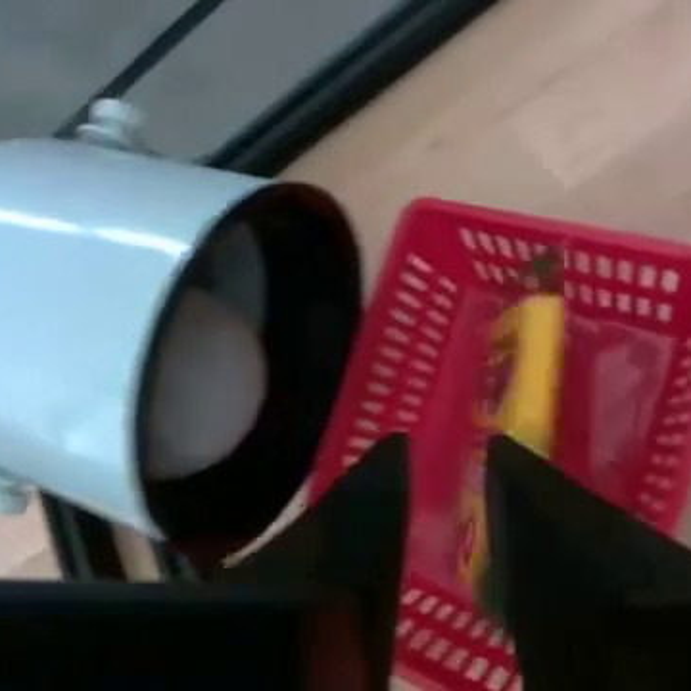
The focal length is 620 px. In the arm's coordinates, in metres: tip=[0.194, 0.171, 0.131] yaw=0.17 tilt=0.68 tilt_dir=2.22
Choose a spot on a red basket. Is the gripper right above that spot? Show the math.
Red basket: at (688, 384)
Spot straight below the gripper: (543, 484)
Offset right in the image: about 0.051 m
Offset up in the image: about 0.029 m
Image right, in the arm's axes = (cos(yaw), sin(yaw)) = (cos(0.17), sin(0.17)) = (0.986, 0.169)
Image up, in the arm's axes = (-sin(yaw), cos(yaw)) = (-0.169, 0.986)
Move = offset right * image right + offset up * image up = 0.051 * (0.986, 0.169) + 0.029 * (-0.169, 0.986) = (0.045, 0.037) m
New position = tip + move = (0.194, 0.171) + (0.045, 0.037) = (0.239, 0.208) m
Length of the move = sqrt(0.045^2 + 0.037^2) = 0.058 m
Lined up (within 0.02 m)? 0.058 >= 0.02, so no
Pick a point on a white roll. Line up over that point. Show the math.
White roll: at (14, 329)
Spot straight below the gripper: (543, 484)
Offset right in the image: about -0.099 m
Offset up in the image: about 0.031 m
Image right, in the arm's axes = (cos(yaw), sin(yaw)) = (cos(0.17), sin(0.17)) = (0.986, 0.169)
Image up, in the arm's axes = (-sin(yaw), cos(yaw)) = (-0.169, 0.986)
Move = offset right * image right + offset up * image up = -0.099 * (0.986, 0.169) + 0.031 * (-0.169, 0.986) = (-0.103, 0.014) m
New position = tip + move = (0.194, 0.171) + (-0.103, 0.014) = (0.091, 0.185) m
Length of the move = sqrt((-0.103)^2 + 0.014^2) = 0.104 m
Lined up already (within 0.02 m)? 0.104 >= 0.02, so no
